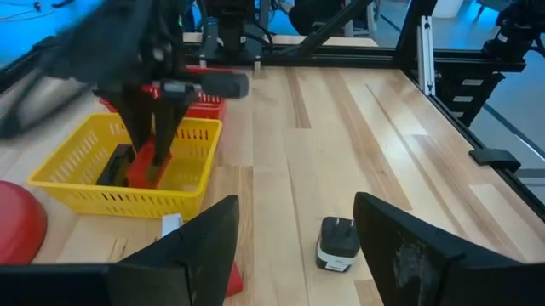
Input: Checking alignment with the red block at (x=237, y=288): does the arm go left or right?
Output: left
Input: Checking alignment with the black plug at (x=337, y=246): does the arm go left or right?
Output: right
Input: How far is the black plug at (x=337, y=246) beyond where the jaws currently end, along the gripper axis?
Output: around 3.6 inches
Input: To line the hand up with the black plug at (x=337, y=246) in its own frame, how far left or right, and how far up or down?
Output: right 1.6 inches, down 3.6 inches
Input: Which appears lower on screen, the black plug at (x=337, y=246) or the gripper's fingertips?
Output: the black plug at (x=337, y=246)
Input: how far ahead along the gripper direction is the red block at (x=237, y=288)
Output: around 3.0 inches
